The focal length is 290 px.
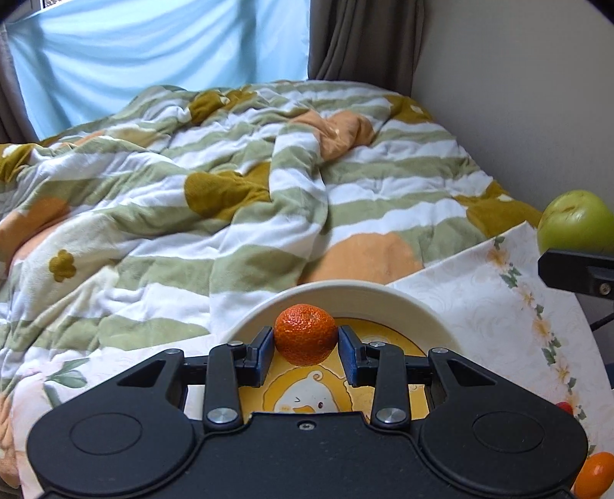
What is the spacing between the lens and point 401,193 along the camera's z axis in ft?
1.900

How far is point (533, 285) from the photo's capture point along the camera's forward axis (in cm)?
25.1

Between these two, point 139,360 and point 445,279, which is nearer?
point 139,360

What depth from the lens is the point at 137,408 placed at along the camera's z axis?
5.7cm

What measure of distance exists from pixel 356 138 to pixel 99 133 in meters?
0.721

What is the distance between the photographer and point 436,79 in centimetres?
83.8

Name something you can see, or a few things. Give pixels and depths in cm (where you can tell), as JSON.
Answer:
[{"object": "bowl", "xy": [402, 303], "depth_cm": 19.9}, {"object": "green apple", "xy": [575, 220]}, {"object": "tangerine", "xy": [305, 333], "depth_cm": 12.3}]

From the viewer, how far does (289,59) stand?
1.021m

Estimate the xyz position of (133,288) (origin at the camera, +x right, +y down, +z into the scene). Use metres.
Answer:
(-0.295, 0.034, 0.424)

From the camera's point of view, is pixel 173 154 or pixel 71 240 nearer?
pixel 71 240

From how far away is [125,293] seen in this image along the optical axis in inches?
16.30

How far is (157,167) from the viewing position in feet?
1.718

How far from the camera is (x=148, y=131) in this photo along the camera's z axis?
0.635 metres

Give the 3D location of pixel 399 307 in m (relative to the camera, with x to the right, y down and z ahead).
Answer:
(0.067, 0.029, 0.201)

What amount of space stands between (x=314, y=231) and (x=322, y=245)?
1.72 inches

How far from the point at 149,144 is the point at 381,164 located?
1.977 feet

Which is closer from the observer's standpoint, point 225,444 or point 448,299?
point 225,444

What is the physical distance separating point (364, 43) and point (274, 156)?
817 mm
